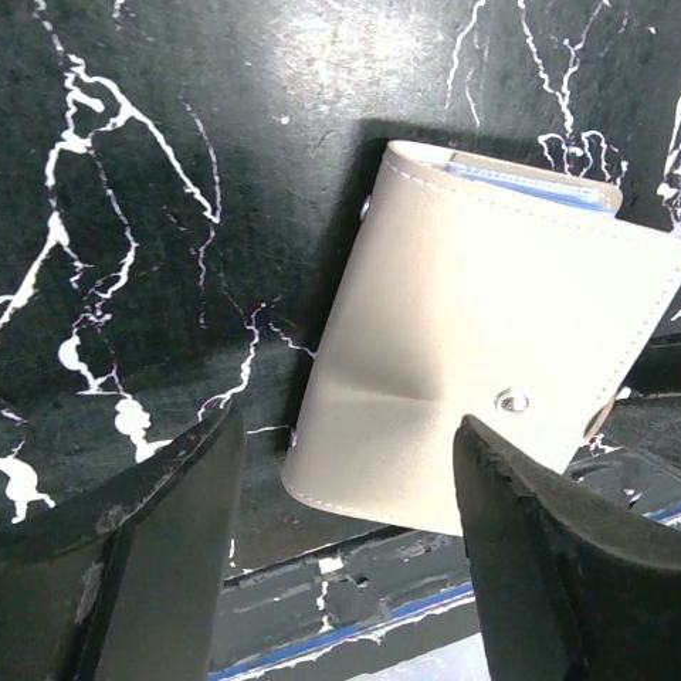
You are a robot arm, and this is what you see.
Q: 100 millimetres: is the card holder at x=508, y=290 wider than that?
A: Nope
